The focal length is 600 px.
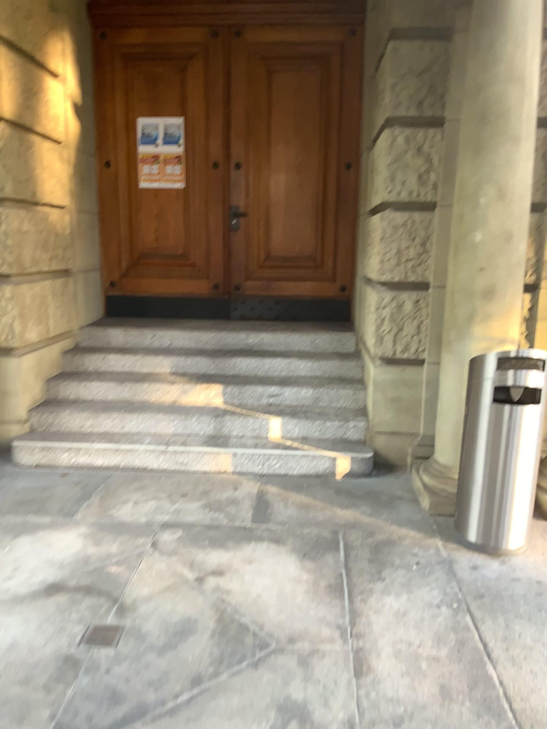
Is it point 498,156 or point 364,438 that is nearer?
point 498,156

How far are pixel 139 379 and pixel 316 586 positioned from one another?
2.49 meters

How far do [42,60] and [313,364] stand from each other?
302 centimetres

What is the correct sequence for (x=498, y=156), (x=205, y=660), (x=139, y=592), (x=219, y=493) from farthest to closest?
(x=219, y=493), (x=498, y=156), (x=139, y=592), (x=205, y=660)

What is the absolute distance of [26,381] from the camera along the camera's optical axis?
4383 millimetres

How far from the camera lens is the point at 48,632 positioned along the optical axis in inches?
92.6

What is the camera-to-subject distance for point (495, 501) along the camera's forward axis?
2.99m

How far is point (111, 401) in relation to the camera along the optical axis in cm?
448

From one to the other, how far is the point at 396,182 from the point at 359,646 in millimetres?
2926

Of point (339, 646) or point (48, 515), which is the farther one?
point (48, 515)

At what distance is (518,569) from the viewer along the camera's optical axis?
2.88m

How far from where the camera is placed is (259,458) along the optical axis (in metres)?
4.05

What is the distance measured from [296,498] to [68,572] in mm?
1364

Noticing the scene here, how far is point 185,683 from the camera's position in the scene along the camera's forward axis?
2100mm

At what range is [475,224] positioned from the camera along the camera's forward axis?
3334mm

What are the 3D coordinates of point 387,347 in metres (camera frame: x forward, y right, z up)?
(4.17, 0.80, 0.06)

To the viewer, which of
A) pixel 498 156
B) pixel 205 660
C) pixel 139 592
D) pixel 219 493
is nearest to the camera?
pixel 205 660

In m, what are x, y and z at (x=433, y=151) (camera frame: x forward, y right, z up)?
(3.63, 0.97, 1.24)

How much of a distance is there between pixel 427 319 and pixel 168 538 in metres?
2.03

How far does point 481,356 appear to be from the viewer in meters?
3.03

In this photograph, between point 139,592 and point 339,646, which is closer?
point 339,646

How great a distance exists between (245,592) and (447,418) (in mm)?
1605

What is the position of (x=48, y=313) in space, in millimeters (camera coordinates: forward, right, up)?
(4602, -1710, 330)
